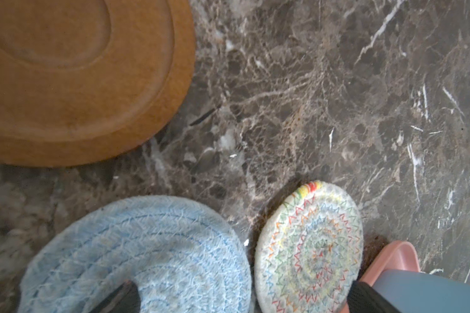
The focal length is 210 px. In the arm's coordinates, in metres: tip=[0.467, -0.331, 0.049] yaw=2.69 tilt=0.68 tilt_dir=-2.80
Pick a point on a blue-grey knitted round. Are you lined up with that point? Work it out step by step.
Blue-grey knitted round: pixel (160, 241)
Where the gripper would land if it went straight down: (218, 270)
Error right in the picture ≈ -0.031 m
Error up in the picture ≈ 0.020 m
Picture right, in the arm's axes = (cos(yaw), sin(yaw)) = (cos(2.69), sin(2.69)) = (-0.900, 0.436)
Picture up, in the arm's axes = (-sin(yaw), cos(yaw)) = (-0.436, -0.900)
Move = error right × picture right + error up × picture up = -0.031 × (-0.900, 0.436) + 0.020 × (-0.436, -0.900) = (0.019, -0.032) m
Goal = tip + move = (0.467, -0.331) + (0.019, -0.032) = (0.486, -0.363) m
Distance to move = √(0.019² + (-0.032)²) = 0.037 m
Lined up (within 0.02 m)? 0.037 ≥ 0.02, so no
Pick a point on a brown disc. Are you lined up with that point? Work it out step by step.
Brown disc: pixel (69, 63)
Where the gripper would land if it went straight down: (218, 270)
Error right in the picture ≈ -0.064 m
Error up in the picture ≈ 0.090 m
Picture right, in the arm's axes = (cos(yaw), sin(yaw)) = (cos(2.69), sin(2.69)) = (-0.900, 0.436)
Picture up, in the arm's axes = (-sin(yaw), cos(yaw)) = (-0.436, -0.900)
Move = error right × picture right + error up × picture up = -0.064 × (-0.900, 0.436) + 0.090 × (-0.436, -0.900) = (0.018, -0.109) m
Goal = tip + move = (0.467, -0.331) + (0.018, -0.109) = (0.485, -0.440) m
Distance to move = √(0.018² + (-0.109)²) = 0.110 m
Lined up (within 0.02 m)? 0.110 ≥ 0.02, so no
